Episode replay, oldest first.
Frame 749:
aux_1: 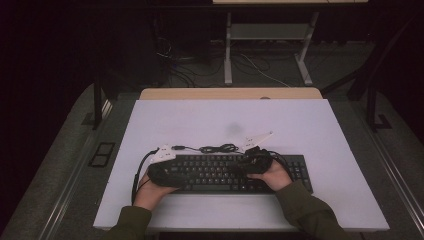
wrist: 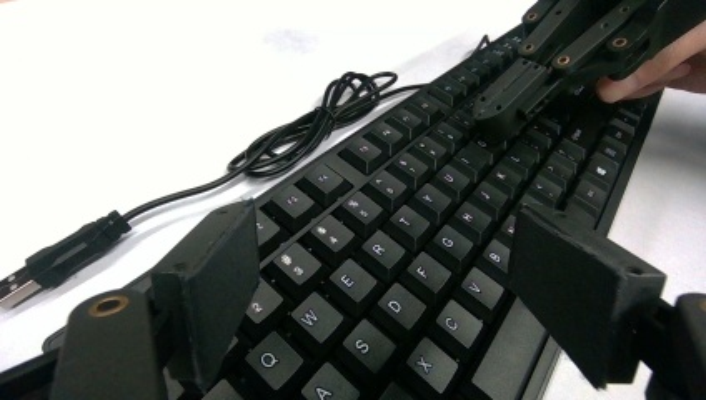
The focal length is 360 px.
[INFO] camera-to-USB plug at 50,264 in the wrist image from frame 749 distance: 0.133 m.
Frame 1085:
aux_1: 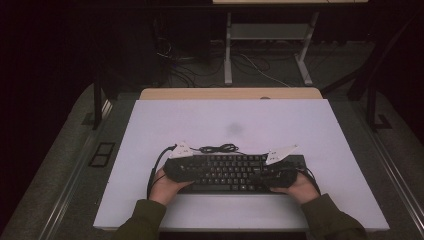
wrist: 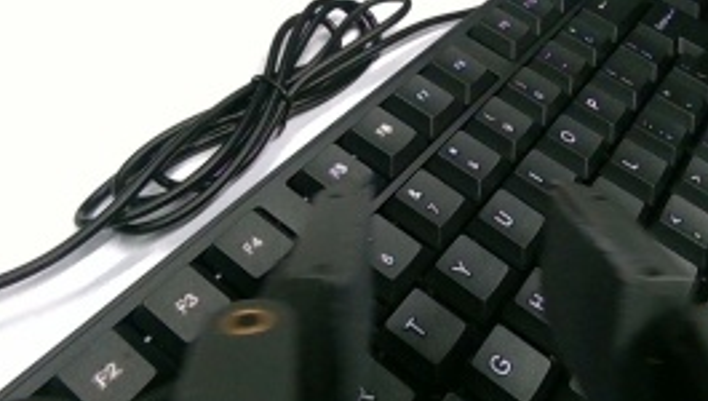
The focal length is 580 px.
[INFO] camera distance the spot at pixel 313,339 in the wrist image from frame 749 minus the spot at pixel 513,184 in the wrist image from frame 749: -0.063 m.
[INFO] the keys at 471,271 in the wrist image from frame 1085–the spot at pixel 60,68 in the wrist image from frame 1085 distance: 0.149 m.
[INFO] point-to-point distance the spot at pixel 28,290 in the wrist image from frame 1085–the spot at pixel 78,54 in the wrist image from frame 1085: 0.088 m.
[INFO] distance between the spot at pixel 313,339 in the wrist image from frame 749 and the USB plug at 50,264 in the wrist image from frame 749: 0.103 m.
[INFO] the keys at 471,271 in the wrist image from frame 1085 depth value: 0.134 m.
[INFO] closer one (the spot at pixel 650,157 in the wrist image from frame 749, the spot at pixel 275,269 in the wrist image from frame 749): The spot at pixel 275,269 in the wrist image from frame 749.
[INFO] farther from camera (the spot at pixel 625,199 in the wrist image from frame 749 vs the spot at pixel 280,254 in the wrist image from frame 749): The spot at pixel 625,199 in the wrist image from frame 749.
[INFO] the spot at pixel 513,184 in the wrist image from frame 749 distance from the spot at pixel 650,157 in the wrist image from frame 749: 0.142 m.
